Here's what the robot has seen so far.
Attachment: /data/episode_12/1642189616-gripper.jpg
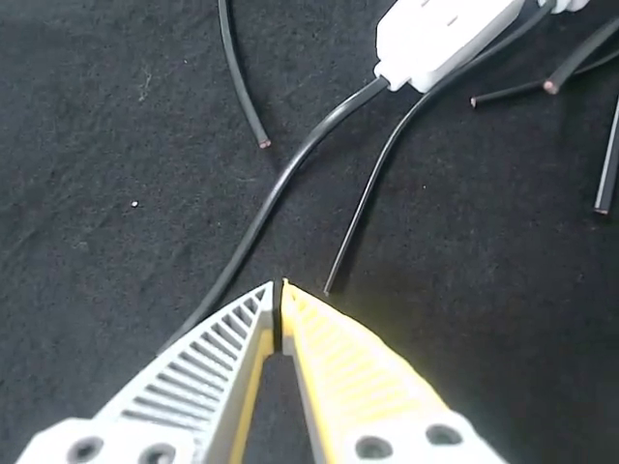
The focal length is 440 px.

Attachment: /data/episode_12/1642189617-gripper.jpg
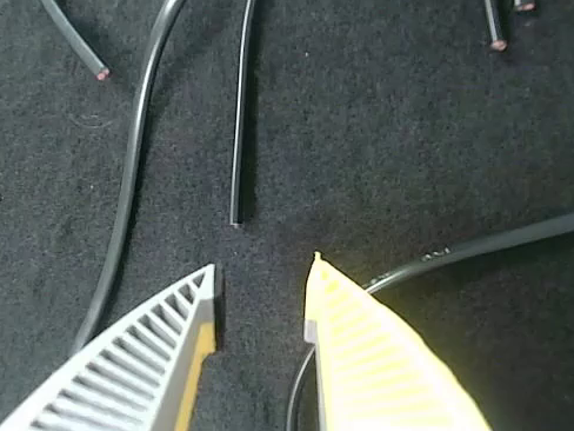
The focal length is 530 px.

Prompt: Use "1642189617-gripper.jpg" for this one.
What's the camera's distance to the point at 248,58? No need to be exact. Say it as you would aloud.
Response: fifteen centimetres

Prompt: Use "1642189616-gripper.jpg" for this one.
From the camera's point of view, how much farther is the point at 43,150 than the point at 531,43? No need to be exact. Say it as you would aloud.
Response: three centimetres

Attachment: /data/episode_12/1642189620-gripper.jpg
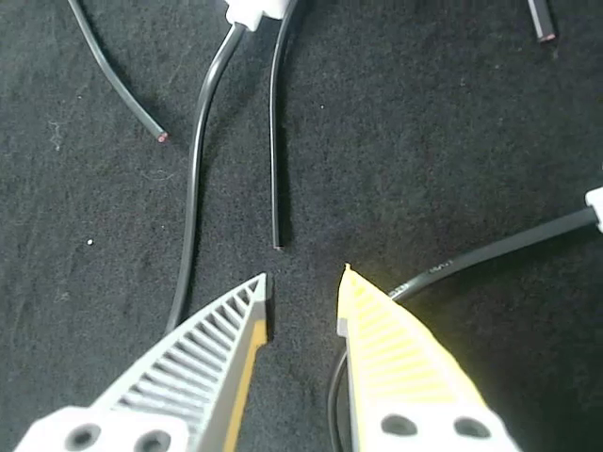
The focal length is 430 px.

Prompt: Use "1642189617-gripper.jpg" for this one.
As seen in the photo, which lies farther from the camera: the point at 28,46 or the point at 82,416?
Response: the point at 28,46

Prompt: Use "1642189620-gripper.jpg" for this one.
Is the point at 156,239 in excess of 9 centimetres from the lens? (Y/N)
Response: Y

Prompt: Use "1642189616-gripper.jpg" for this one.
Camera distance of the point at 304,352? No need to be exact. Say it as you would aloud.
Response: ten centimetres

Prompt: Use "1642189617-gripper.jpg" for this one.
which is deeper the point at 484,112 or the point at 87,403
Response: the point at 484,112

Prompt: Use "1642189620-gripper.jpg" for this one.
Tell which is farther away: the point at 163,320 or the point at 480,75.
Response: the point at 163,320

